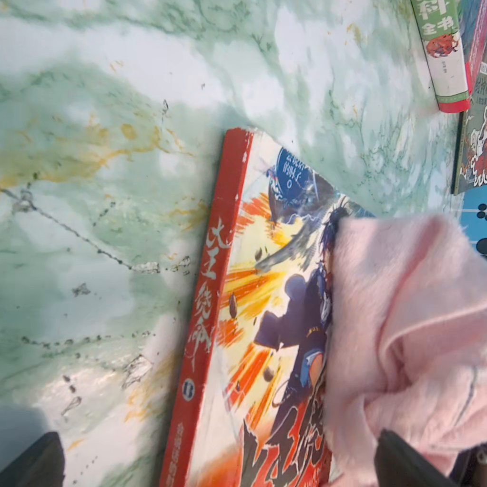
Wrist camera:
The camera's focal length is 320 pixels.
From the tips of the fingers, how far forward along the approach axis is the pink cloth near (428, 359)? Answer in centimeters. 6.1 cm
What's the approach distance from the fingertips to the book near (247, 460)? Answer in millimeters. 30 mm
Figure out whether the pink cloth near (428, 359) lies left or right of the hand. right
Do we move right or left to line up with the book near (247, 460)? right
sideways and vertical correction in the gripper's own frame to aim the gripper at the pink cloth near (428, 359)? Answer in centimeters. right by 10.7 cm / down by 2.3 cm
